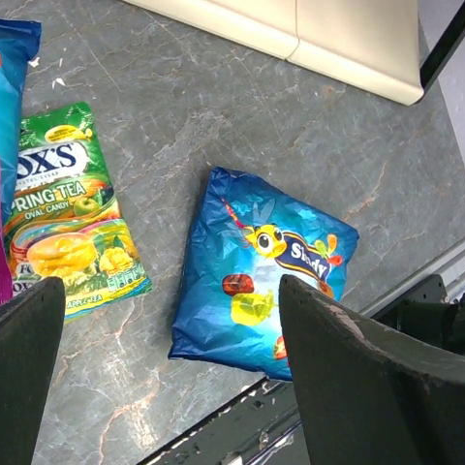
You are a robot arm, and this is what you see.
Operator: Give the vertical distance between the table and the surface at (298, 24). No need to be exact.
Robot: 3 cm
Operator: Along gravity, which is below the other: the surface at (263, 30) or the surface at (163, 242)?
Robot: the surface at (163, 242)
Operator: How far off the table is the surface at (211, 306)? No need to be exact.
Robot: 3 cm
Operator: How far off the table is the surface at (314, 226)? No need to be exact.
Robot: 4 cm
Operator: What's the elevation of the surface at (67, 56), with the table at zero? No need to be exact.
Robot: 0 cm
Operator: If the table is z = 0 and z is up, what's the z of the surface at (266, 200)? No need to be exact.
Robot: 3 cm
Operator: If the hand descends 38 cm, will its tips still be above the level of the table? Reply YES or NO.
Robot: NO
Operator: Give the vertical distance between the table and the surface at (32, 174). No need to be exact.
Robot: 2 cm
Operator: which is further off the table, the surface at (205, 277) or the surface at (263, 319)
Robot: the surface at (263, 319)
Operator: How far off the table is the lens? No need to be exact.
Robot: 35 cm
